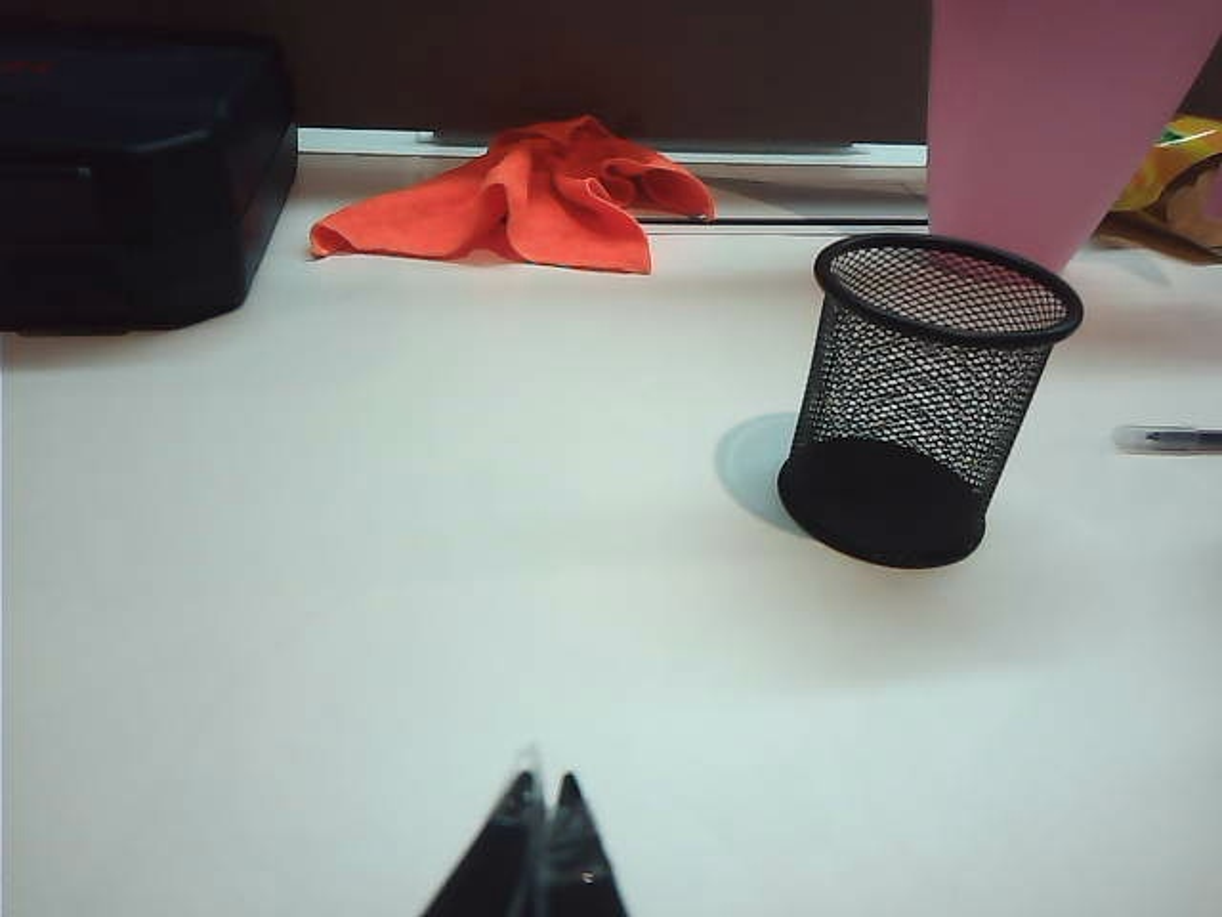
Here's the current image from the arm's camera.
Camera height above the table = 21.4 centimetres
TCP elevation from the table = 12.8 centimetres
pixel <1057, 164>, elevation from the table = 7.6 centimetres
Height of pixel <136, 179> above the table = 7.6 centimetres
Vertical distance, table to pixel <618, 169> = 2.6 centimetres
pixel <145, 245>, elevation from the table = 4.4 centimetres
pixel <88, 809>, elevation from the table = 0.0 centimetres
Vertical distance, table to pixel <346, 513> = 0.0 centimetres
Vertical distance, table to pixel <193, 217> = 5.4 centimetres
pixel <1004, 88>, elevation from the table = 11.3 centimetres
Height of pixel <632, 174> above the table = 2.4 centimetres
